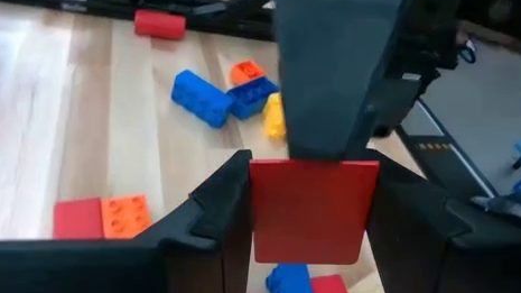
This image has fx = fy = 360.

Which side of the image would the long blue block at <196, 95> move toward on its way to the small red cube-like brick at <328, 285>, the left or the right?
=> right
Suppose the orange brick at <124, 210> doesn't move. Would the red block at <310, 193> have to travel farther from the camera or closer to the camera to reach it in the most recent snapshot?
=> farther
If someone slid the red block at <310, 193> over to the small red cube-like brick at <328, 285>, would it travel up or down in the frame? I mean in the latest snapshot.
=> down
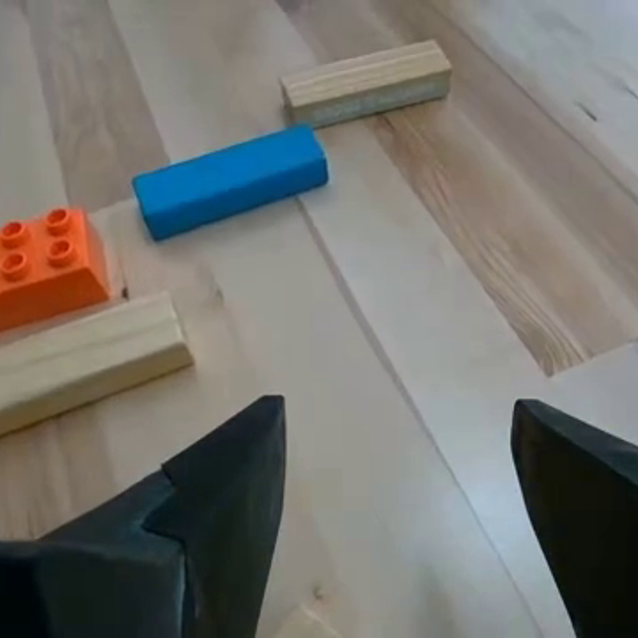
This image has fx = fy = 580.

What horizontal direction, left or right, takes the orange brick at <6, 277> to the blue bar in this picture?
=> right
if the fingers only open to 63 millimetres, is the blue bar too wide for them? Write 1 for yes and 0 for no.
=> 0
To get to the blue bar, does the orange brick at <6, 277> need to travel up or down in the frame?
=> up
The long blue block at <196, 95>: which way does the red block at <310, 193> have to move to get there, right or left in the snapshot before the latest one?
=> left
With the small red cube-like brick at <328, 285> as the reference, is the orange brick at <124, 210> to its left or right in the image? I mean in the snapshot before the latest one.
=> left
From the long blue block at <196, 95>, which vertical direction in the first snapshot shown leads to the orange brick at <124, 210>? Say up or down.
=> down
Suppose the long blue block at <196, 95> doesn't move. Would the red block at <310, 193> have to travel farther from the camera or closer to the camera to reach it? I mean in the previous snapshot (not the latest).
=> farther
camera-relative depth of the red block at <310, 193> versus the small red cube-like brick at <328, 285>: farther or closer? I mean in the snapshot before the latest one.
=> closer
